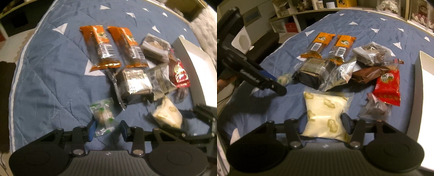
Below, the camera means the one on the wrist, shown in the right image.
The red packet at column 388, row 86 appears at a camera distance of 14.8 cm.
The cream pouch at column 325, row 115 appears at a camera distance of 13.1 cm.
Between point column 349, row 39 and point column 373, row 129, the nearer to the camera turns out to be point column 373, row 129.
Point column 273, row 165 appears at a camera distance of 3.5 cm.
Point column 285, row 24 appears at a camera distance of 103.3 cm.
The picture puts point column 337, row 135 at a depth of 12.3 cm.
The range from the camera to point column 411, row 80 is 17.6 cm.
Relative to the camera, point column 407, row 65 sits at a depth of 19.8 cm.
